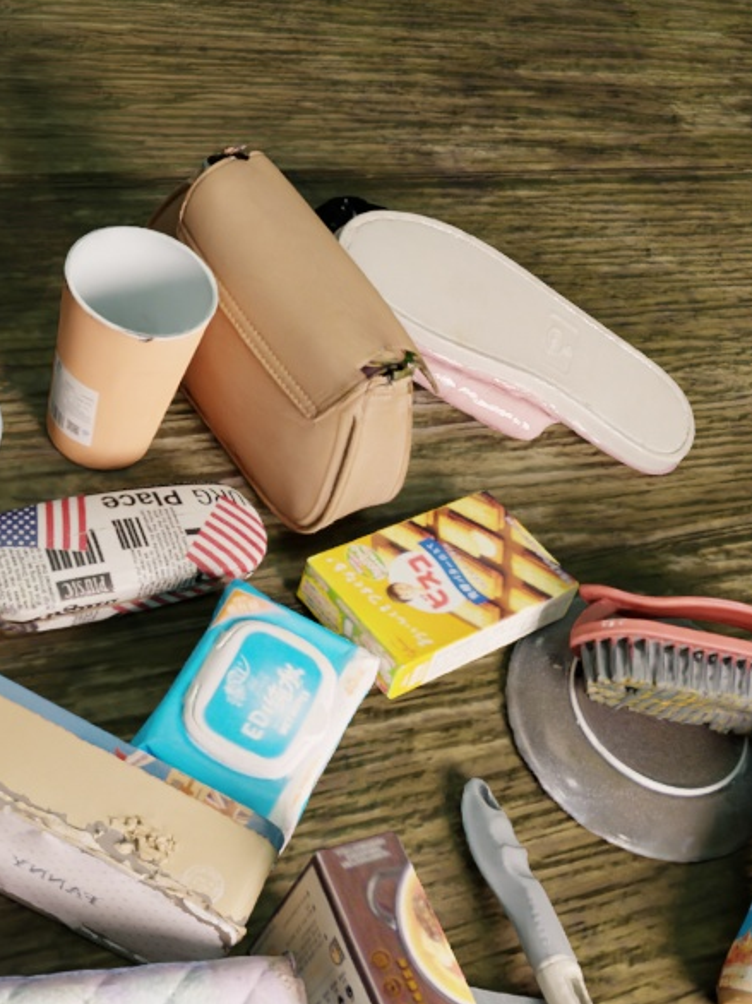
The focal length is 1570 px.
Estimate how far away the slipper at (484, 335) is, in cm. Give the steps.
Edges: (318, 212), (677, 467)
True span across the view ≈ 28.2 cm
Apparent span = √((677 - 318)² + (467 - 212)²) = 440 px
Depth = focal length · true span / apparent span = 1570 · 28.2 / 440 = 100.6 cm
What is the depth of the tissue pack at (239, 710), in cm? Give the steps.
Edges: (315, 622), (212, 788)
True span across the view ≈ 9.7 cm
Apparent span = √((315 - 212)² + (788 - 622)²) = 195 px
Depth = focal length · true span / apparent span = 1570 · 9.7 / 195 = 78.1 cm
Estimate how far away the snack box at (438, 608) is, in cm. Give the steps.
Edges: (326, 626), (529, 530)
True span across the view ≈ 12.6 cm
Apparent span = √((529 - 326)² + (626 - 530)²) = 225 px
Depth = focal length · true span / apparent span = 1570 · 12.6 / 225 = 87.9 cm
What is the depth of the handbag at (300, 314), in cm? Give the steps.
Edges: (171, 194), (393, 498)
True span across the view ≈ 21.1 cm
Apparent span = √((393 - 171)² + (498 - 194)²) = 376 px
Depth = focal length · true span / apparent span = 1570 · 21.1 / 376 = 88.1 cm
